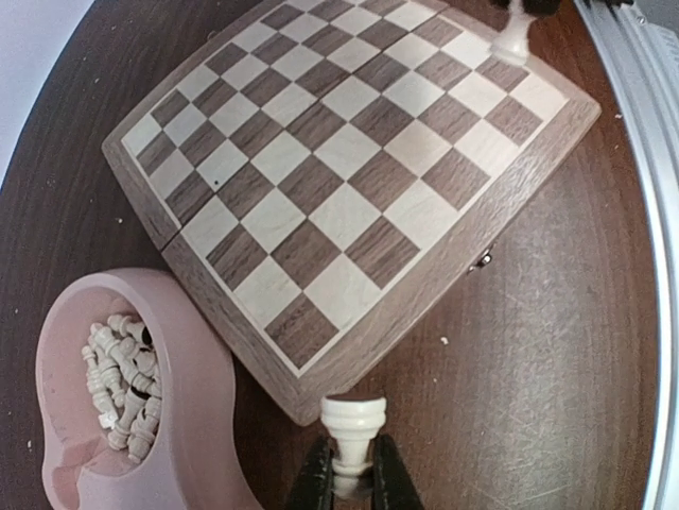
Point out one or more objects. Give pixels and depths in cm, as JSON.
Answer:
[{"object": "board", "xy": [349, 181], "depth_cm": 20.4}, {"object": "worktop", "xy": [552, 352], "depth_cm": 18.7}, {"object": "pink dish", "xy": [207, 393], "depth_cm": 18.7}]

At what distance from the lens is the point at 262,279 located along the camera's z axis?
198 millimetres

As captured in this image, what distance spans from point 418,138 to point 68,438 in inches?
12.16

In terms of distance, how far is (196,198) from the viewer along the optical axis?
0.715 ft

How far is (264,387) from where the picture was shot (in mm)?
184

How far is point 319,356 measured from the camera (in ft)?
0.604

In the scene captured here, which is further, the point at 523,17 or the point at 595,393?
the point at 595,393

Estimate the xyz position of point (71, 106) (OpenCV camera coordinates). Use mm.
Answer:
(-339, -193, 316)

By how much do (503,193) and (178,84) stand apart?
26.3cm

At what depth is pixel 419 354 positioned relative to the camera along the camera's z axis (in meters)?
0.200

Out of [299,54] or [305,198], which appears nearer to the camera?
[305,198]

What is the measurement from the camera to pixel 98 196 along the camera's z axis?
269 millimetres

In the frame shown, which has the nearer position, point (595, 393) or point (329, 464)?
point (329, 464)

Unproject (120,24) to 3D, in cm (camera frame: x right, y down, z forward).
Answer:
(-31.4, -32.9, 34.4)

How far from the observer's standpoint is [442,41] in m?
0.220

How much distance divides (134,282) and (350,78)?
7.61 inches

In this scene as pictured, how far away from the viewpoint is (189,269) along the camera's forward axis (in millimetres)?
207

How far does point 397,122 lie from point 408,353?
13.9 cm
